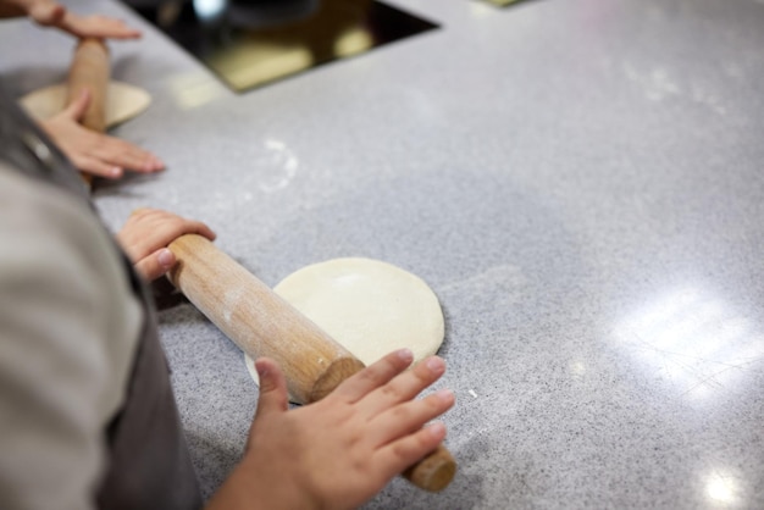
Distance of the round dough disc at (366, 306) from the lens? Answer in a sentence.
Answer:
I'd estimate 860 millimeters.
Which one's nearer, the spot at pixel (372, 434) or the spot at pixel (355, 321)? Answer in a sentence.
Answer:
The spot at pixel (372, 434) is nearer.
Depth estimate for the wooden rolling pin at (278, 334), please. Tell me briefly.
Answer:
Looks like 765 millimeters.
